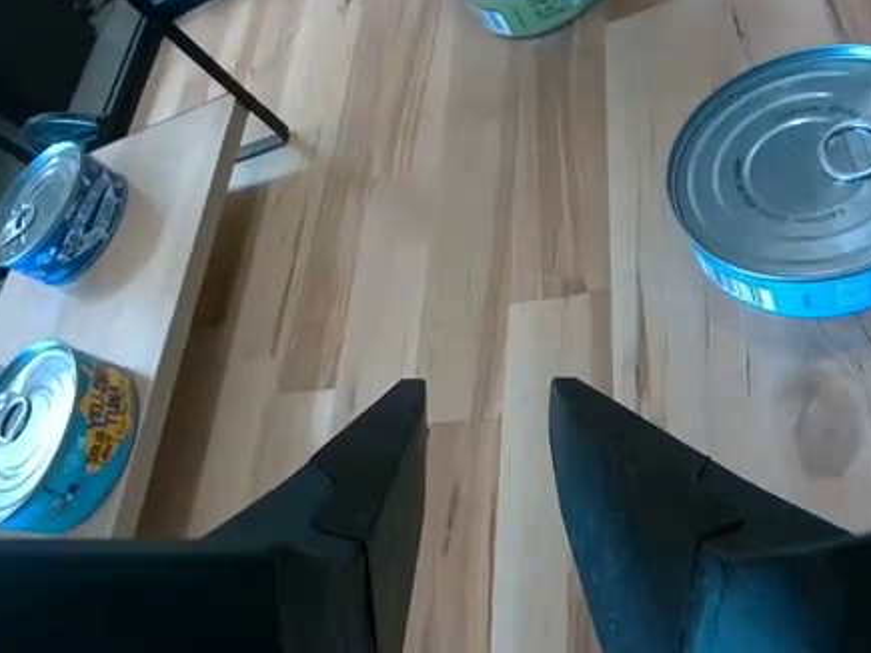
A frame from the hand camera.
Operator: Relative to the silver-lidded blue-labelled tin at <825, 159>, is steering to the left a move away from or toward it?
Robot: Away from
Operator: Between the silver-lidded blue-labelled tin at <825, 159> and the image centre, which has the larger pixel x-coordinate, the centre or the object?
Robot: The object
